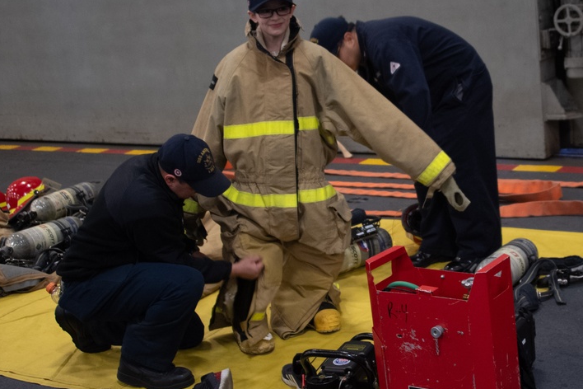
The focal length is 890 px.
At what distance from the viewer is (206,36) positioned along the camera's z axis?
9.72m

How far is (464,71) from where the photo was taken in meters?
5.18

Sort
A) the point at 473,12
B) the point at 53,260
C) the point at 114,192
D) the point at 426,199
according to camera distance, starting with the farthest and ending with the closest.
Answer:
the point at 473,12, the point at 53,260, the point at 426,199, the point at 114,192

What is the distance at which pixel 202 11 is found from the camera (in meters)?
9.67

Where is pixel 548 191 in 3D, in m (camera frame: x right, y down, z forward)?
(1.90, -0.02, 6.52)

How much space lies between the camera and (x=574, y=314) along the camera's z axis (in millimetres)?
4476

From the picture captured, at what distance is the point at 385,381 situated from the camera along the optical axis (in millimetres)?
3255

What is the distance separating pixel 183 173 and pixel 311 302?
3.91 ft

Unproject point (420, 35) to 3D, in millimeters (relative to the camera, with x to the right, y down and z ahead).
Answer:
(738, -907, 5083)

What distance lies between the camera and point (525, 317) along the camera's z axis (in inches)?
148

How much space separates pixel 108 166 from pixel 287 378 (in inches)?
241

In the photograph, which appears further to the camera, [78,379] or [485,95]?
[485,95]

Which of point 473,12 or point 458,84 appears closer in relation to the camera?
point 458,84

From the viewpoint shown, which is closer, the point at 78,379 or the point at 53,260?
the point at 78,379

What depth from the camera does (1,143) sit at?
39.8ft

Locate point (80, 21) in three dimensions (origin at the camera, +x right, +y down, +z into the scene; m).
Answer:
(-2.55, -2.08, 10.83)

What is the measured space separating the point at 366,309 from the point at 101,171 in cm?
519

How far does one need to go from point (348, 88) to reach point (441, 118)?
1042 millimetres

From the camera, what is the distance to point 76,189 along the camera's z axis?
710cm

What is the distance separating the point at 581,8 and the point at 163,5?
4681mm

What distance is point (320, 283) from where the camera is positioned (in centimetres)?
474

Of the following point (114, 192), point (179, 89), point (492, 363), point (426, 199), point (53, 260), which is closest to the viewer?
point (492, 363)

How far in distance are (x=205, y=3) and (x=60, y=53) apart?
8.28 feet
